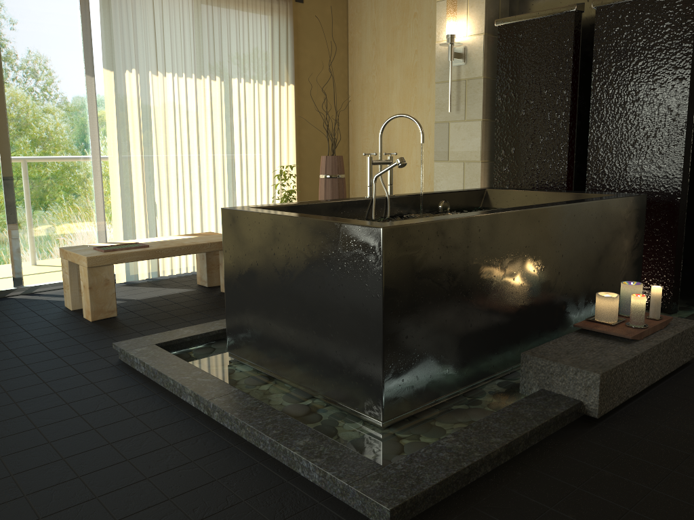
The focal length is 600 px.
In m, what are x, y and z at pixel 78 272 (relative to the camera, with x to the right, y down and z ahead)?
(-1.74, 0.14, 3.91)

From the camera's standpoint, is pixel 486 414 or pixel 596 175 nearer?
pixel 486 414

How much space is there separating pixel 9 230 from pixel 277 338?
2765 mm

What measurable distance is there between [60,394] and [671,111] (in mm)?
3570

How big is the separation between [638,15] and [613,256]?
1.53m

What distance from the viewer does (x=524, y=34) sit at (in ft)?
13.7

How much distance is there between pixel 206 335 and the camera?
10.3ft

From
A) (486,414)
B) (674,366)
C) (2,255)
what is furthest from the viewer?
(2,255)

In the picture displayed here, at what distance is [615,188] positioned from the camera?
12.6 ft

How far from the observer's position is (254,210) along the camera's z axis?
8.65 ft

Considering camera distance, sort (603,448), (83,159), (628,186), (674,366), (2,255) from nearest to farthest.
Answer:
(603,448) < (674,366) < (628,186) < (2,255) < (83,159)

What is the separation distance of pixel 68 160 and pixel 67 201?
1.00ft

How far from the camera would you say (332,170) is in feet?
16.4

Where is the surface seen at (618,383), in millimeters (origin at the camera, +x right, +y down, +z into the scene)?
(1029, 503, 2277)

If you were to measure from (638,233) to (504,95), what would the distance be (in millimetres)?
1487

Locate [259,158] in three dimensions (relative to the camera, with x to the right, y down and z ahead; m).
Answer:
(-0.79, -0.83, 5.38)

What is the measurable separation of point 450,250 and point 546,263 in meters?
0.72

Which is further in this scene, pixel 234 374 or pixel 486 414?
pixel 234 374

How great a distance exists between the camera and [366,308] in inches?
83.9

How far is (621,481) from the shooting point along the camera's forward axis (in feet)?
6.01

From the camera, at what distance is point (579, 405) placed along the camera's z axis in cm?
222

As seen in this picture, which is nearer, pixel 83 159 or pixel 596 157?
pixel 596 157

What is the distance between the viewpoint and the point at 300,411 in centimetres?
232
